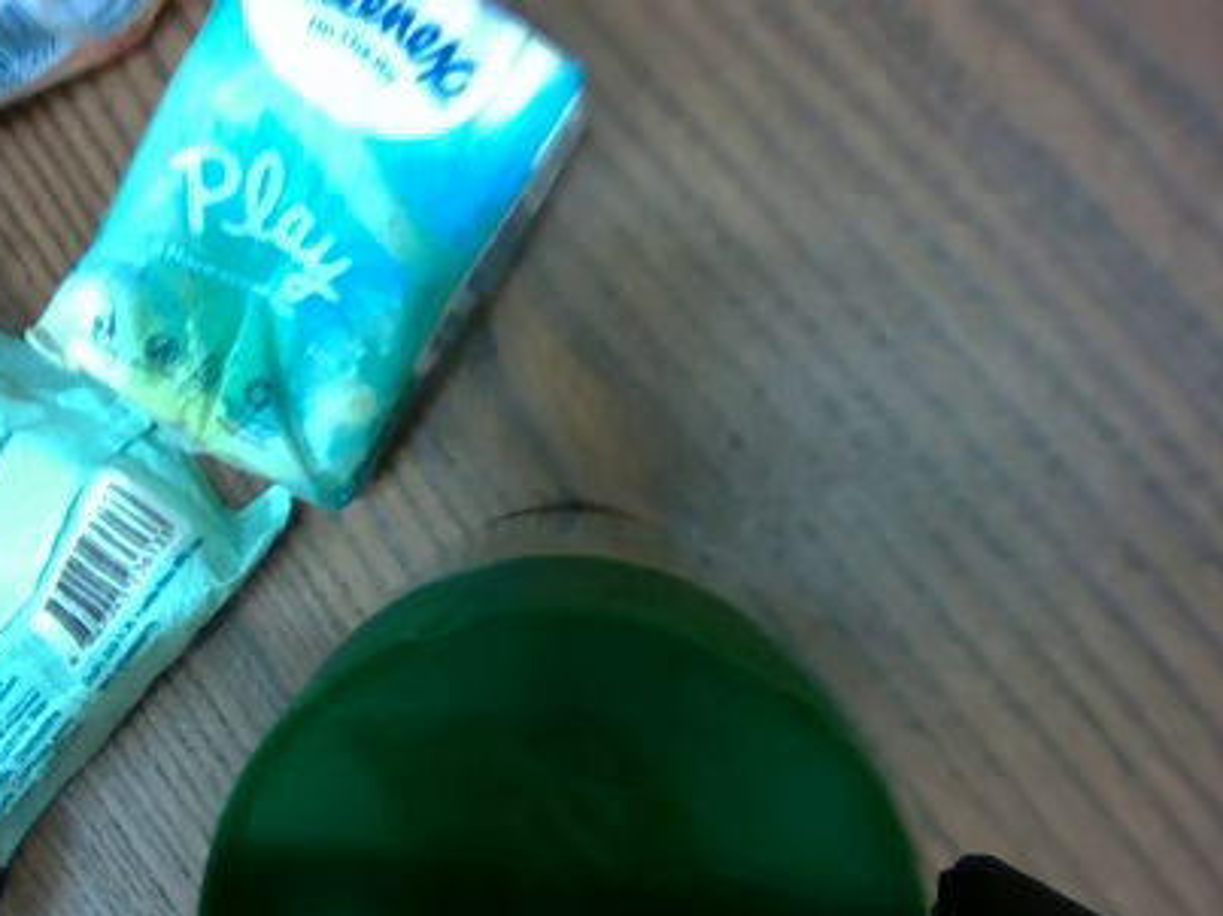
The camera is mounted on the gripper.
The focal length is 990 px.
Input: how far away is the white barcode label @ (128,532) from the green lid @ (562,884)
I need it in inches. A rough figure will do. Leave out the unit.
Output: 4
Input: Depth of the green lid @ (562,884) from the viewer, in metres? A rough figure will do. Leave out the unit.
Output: 0.08
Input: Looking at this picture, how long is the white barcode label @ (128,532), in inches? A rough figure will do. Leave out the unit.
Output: 1
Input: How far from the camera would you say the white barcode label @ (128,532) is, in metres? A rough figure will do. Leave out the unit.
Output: 0.15
